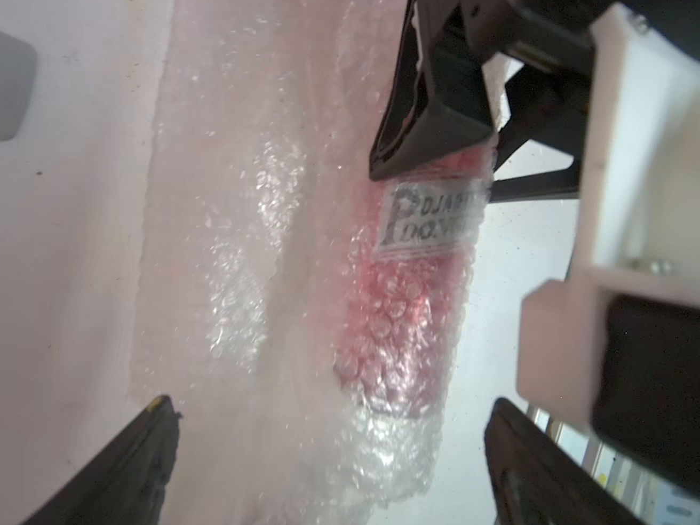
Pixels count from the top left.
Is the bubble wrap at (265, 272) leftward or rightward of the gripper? It's left for the bubble wrap at (265, 272).
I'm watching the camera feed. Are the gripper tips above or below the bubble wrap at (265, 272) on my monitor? The gripper tips appear below the bubble wrap at (265, 272) in the shot.
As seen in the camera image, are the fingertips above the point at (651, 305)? No.
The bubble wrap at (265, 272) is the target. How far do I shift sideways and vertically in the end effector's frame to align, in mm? Go 35 mm left and 34 mm down.
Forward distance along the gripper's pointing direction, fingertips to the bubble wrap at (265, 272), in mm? Estimated 110 mm.
